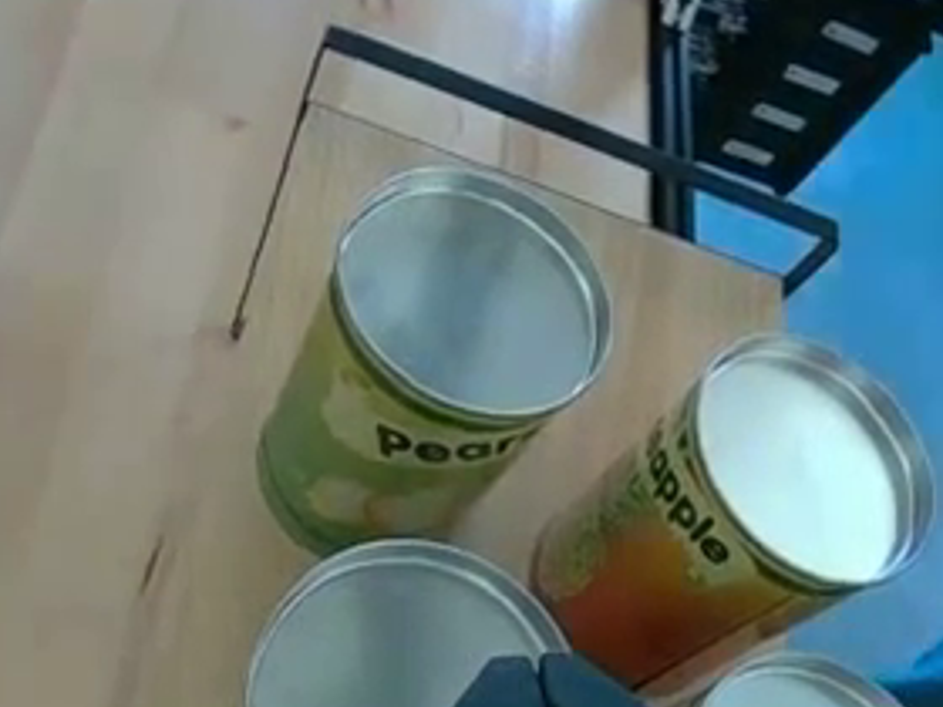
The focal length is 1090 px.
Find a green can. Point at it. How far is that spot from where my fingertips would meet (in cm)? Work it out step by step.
Where the fingertips would meet: pixel (522, 703), depth ≈ 11.0 cm
Green can: pixel (459, 334), depth ≈ 25.0 cm
Ahead = object depth - fingertip depth = 25.0 - 11.0 = 14.0 cm
Right of the fingertips ≈ -0.1 cm
Down from the fingertips ≈ -6.0 cm
Total distance = sqrt(ahead^2 + right^2 + down^2) = sqrt(14.0^2 + (-0.1)^2 + (-6.0)^2) = 15.2 cm
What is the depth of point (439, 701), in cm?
21.4
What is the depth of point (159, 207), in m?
0.533
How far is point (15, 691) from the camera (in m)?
0.418
